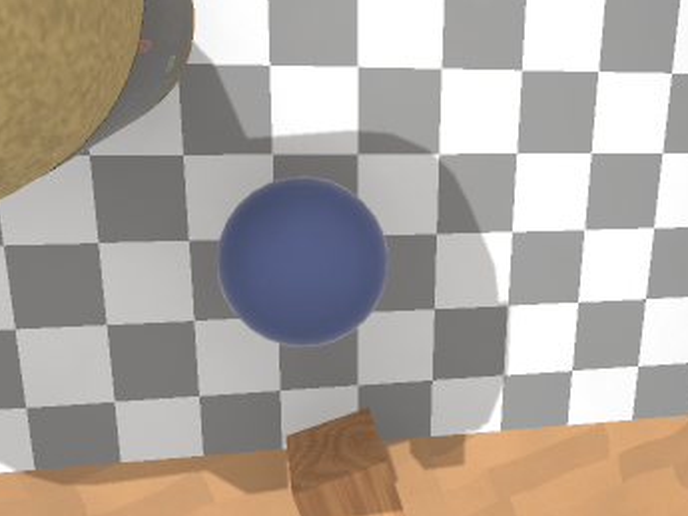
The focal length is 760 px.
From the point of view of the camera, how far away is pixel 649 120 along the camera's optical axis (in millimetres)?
202

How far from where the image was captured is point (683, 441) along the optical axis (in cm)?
23.1

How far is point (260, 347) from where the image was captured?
0.673 ft

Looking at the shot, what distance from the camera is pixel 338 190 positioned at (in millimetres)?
172

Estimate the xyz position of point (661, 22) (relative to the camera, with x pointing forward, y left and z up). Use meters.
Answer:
(0.196, -0.084, 0.062)

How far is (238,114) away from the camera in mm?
189

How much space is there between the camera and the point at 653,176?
20.6cm

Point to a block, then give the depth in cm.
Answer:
(345, 495), 18.5 cm

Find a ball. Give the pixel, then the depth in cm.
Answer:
[302,261], 16.0 cm

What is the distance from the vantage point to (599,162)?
0.668 ft

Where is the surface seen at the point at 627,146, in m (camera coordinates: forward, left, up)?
(0.203, -0.078, 0.031)

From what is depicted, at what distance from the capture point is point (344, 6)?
0.186 metres
